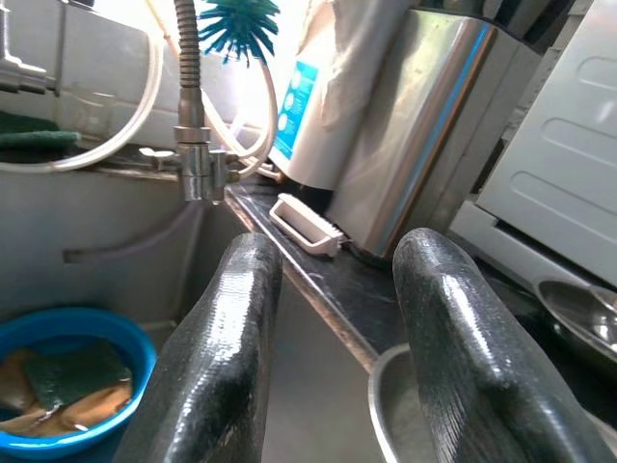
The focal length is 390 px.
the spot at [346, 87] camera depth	36.5 cm.
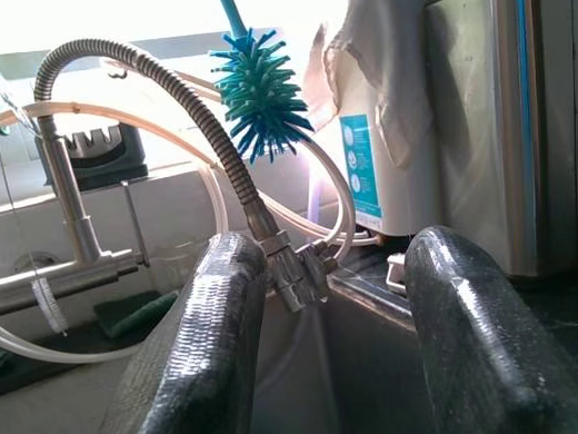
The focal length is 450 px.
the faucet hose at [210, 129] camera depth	28.2 cm.
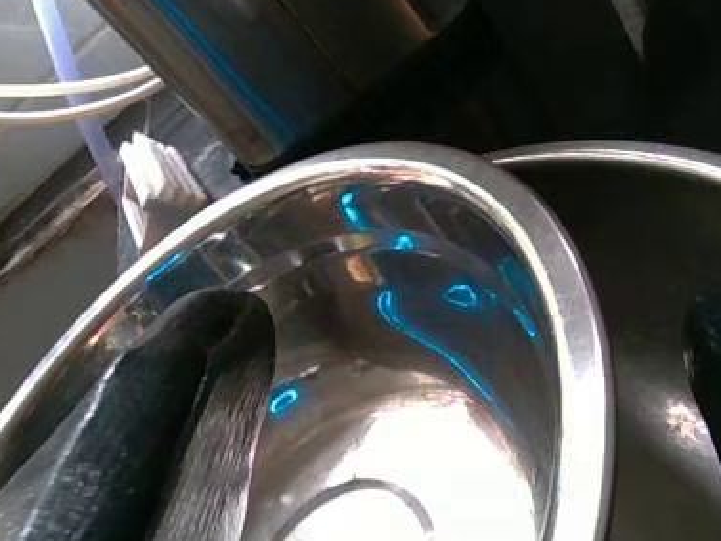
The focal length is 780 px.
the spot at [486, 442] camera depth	13.3 cm.
